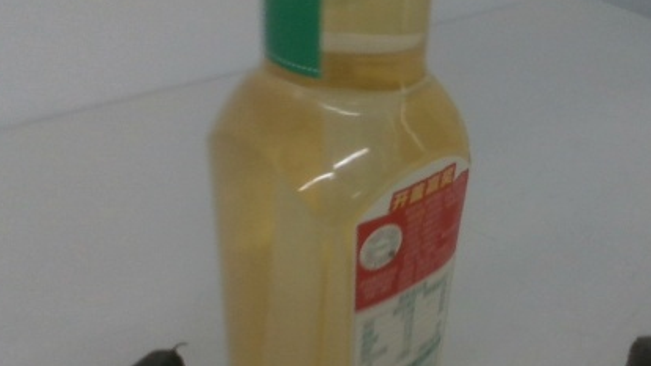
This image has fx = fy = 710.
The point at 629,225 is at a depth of 350 millimeters.
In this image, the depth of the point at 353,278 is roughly 167 millimeters.
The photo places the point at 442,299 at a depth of 200 millimeters.
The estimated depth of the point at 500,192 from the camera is 373 millimeters.
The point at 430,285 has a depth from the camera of 187 millimeters.
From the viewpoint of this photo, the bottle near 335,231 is 162 millimeters away.
